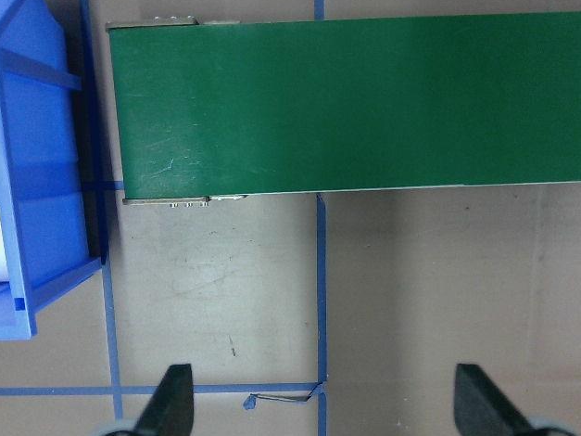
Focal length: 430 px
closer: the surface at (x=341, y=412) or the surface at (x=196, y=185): surface at (x=196, y=185)
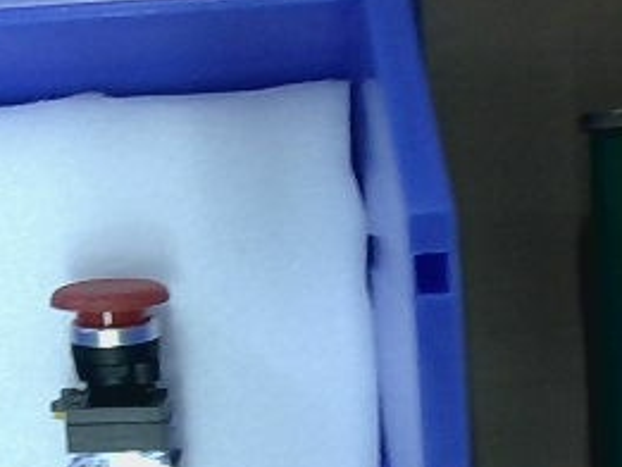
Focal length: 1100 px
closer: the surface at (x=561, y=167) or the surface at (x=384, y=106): surface at (x=384, y=106)
